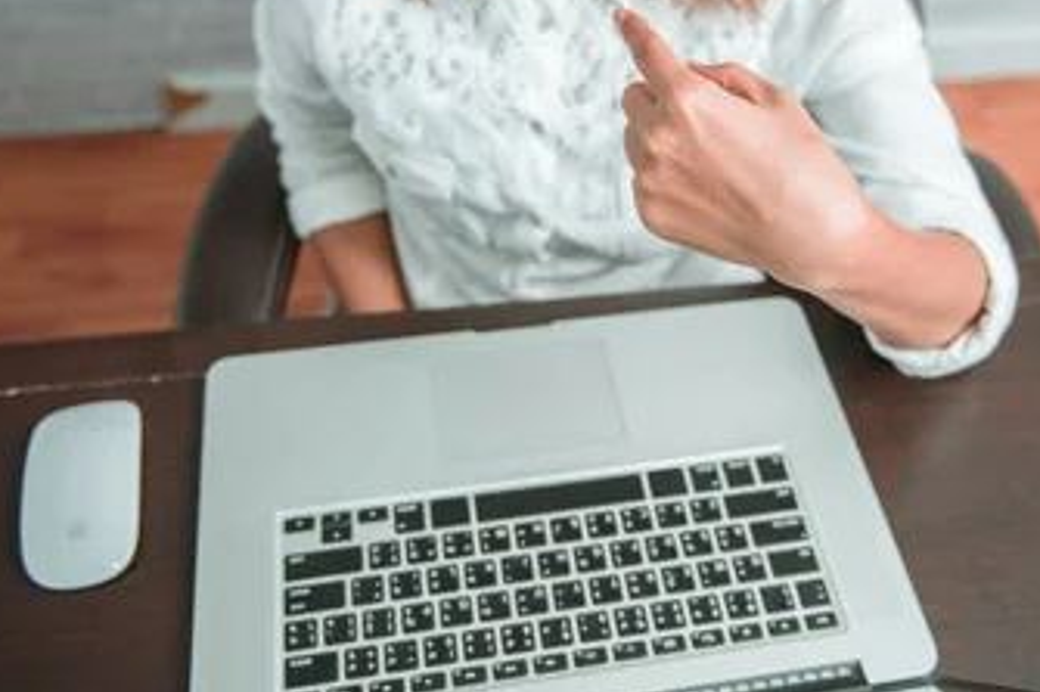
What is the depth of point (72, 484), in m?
0.876
